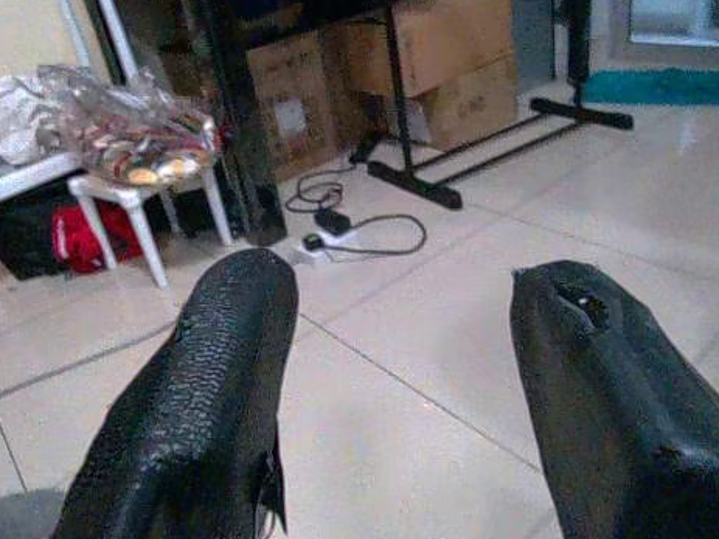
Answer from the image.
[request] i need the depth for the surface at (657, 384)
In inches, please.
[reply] Maybe 2.6 inches.
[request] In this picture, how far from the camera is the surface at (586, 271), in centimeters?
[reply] That's 8.9 centimeters.
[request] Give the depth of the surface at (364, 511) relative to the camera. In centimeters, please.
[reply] The surface at (364, 511) sits about 85.7 centimeters away.
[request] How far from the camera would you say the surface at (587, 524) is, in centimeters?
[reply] Looks like 7.4 centimeters.
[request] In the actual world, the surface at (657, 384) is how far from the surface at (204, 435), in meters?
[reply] Around 0.046 meters, point to point.
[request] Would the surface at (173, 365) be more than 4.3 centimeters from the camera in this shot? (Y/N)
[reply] Y.
